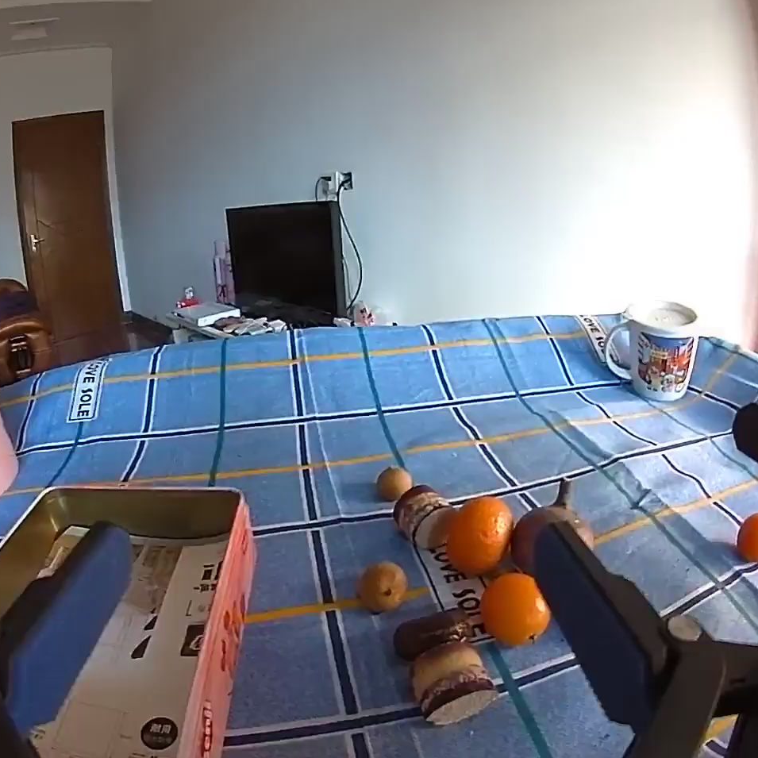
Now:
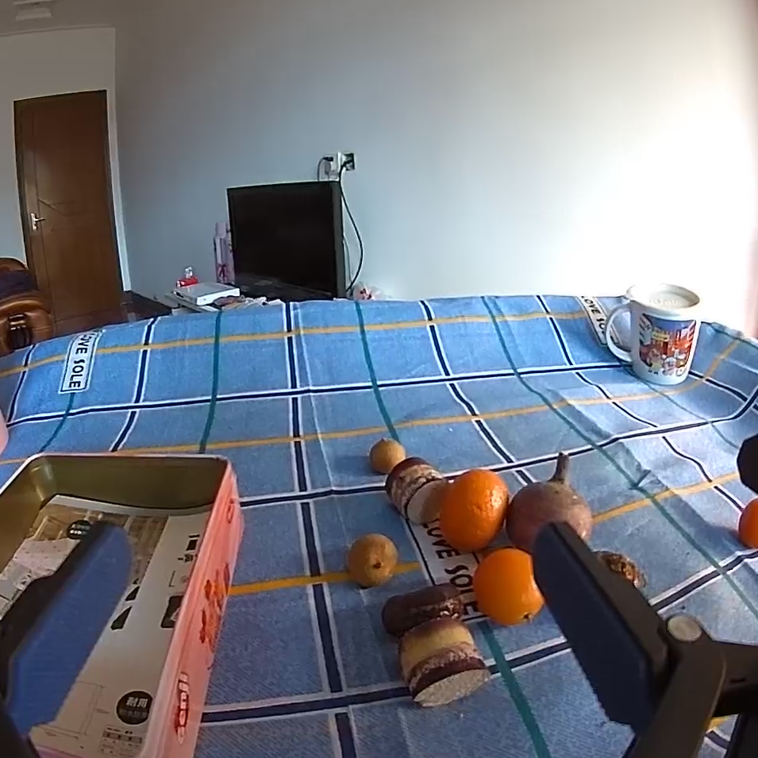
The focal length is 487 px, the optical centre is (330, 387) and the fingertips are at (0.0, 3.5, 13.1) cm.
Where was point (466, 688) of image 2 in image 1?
[475, 707]
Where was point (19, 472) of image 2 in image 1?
[35, 505]
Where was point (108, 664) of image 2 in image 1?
[130, 691]
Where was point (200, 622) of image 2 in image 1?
[220, 652]
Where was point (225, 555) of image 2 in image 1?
[241, 585]
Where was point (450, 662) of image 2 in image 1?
[461, 684]
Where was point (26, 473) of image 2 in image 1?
[41, 505]
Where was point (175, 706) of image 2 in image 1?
[201, 732]
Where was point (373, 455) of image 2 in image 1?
[380, 483]
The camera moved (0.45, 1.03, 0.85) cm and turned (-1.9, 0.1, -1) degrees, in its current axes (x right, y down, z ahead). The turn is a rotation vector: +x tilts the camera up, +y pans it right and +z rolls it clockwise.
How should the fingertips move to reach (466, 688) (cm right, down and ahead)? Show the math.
Same point in image 1: (475, 707)
Lens distortion: too large to triangulate
Estimated depth ≈ 16.6 cm
Right of the camera ≈ 5.6 cm
Down from the camera ≈ 12.3 cm
Offset = (right, down, depth) - fingertips = (5.6, 12.3, 16.6) - (0.0, 3.5, 13.1) = (5.6, 8.8, 3.5) cm
Would closing now pinch that exact spot? no
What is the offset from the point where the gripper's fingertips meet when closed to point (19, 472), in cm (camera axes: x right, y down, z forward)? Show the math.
Same point in image 1: (35, 505)
Lens distortion: too large to triangulate
Estimated depth ≈ 26.6 cm
Right of the camera ≈ -20.2 cm
Down from the camera ≈ 5.5 cm
Offset = (right, down, depth) - fingertips = (-20.2, 5.5, 26.6) - (0.0, 3.5, 13.1) = (-20.2, 2.0, 13.5) cm
Would closing now pinch that exact spot? no
